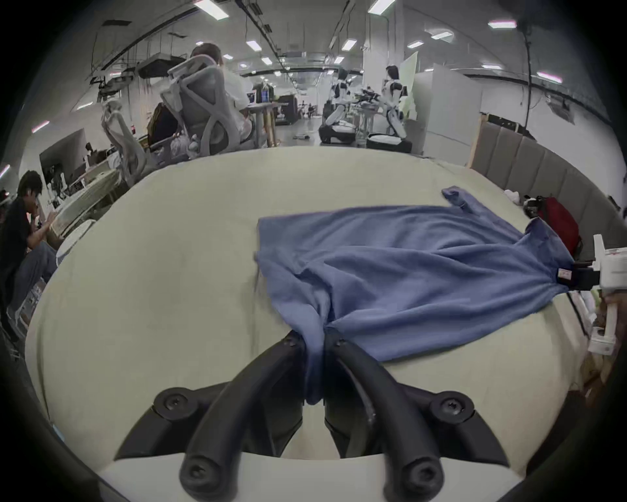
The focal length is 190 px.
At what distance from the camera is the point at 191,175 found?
56.9 centimetres

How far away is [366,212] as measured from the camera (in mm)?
325

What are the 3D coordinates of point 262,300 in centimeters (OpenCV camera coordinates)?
(-5.8, 5.5, 20.0)

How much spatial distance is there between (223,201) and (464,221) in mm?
541

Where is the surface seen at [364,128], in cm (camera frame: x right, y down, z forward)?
(103.7, -252.7, 319.9)

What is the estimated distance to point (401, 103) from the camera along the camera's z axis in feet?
6.665

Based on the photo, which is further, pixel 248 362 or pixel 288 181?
pixel 288 181

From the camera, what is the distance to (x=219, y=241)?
0.903 ft

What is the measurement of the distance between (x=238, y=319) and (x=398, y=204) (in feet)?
1.237

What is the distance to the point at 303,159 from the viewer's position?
620mm

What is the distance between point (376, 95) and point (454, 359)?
2995 millimetres

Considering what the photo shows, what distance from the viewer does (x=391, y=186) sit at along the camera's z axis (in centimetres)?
45.1

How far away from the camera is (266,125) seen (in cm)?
144.7

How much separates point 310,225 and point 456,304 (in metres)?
0.232

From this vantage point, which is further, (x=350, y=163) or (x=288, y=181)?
(x=350, y=163)

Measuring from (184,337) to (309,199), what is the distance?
323mm

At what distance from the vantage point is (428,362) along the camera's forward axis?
144mm

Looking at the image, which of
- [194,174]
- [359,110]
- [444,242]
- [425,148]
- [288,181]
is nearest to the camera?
[444,242]

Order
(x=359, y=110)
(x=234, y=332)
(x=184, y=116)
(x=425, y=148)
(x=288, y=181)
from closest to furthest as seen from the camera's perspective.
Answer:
(x=234, y=332) → (x=288, y=181) → (x=184, y=116) → (x=425, y=148) → (x=359, y=110)

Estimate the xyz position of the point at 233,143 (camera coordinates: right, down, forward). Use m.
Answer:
(-0.493, -0.661, 0.949)

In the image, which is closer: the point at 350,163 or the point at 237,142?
the point at 350,163

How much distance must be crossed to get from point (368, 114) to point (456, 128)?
5.439 ft

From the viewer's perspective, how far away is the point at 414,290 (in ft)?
0.635
